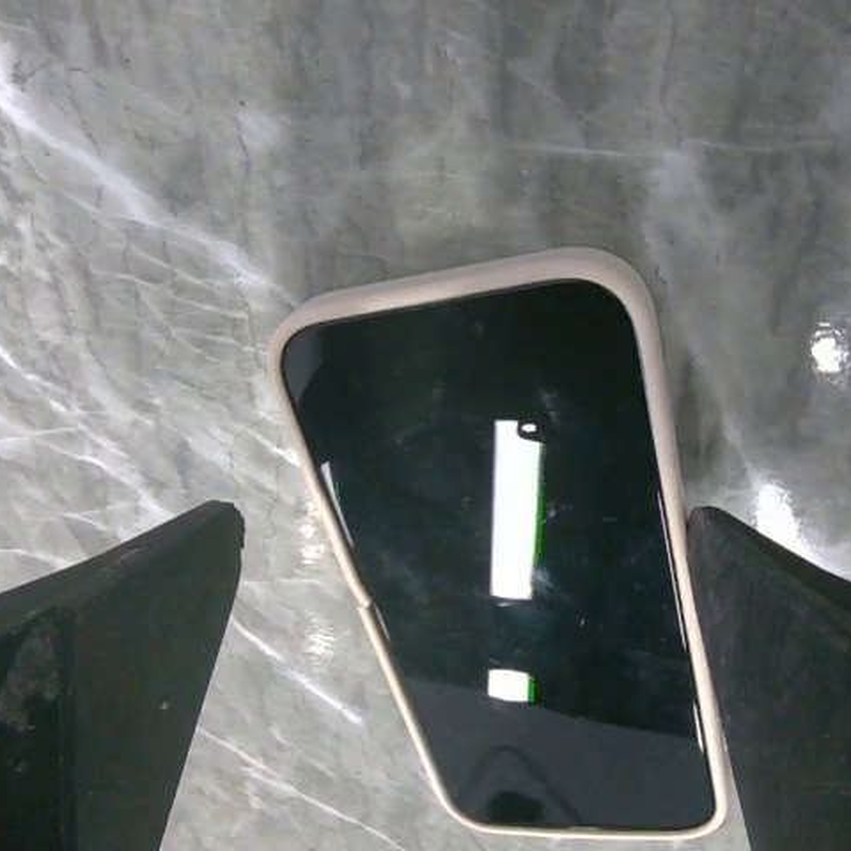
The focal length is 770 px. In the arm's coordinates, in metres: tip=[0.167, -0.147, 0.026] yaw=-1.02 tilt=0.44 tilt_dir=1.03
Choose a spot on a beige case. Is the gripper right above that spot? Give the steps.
Beige case: at (566, 265)
Going straight down, the gripper lands at: (470, 493)
Error right in the picture: about 0.018 m
Error up in the picture: about 0.048 m
Picture right, in the arm's axes = (cos(yaw), sin(yaw)) = (cos(-1.02), sin(-1.02)) = (0.523, -0.852)
Picture up, in the arm's axes = (-sin(yaw), cos(yaw)) = (0.852, 0.523)
Move = error right * picture right + error up * picture up = 0.018 * (0.523, -0.852) + 0.048 * (0.852, 0.523) = (0.050, 0.010) m
New position = tip + move = (0.167, -0.147) + (0.050, 0.010) = (0.217, -0.137) m
Distance to move = sqrt(0.050^2 + 0.010^2) = 0.051 m
Lined up (within 0.02 m)? 0.051 >= 0.02, so no
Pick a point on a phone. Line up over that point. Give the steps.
Phone: at (472, 385)
Going straight down, the gripper lands at: (470, 493)
Error right in the picture: about 0.001 m
Error up in the picture: about 0.024 m
Picture right, in the arm's axes = (cos(yaw), sin(yaw)) = (cos(-1.02), sin(-1.02)) = (0.523, -0.852)
Picture up, in the arm's axes = (-sin(yaw), cos(yaw)) = (0.852, 0.523)
Move = error right * picture right + error up * picture up = 0.001 * (0.523, -0.852) + 0.024 * (0.852, 0.523) = (0.021, 0.012) m
New position = tip + move = (0.167, -0.147) + (0.021, 0.012) = (0.188, -0.135) m
Distance to move = sqrt(0.021^2 + 0.012^2) = 0.024 m
Lined up already (within 0.02 m)? 0.024 >= 0.02, so no
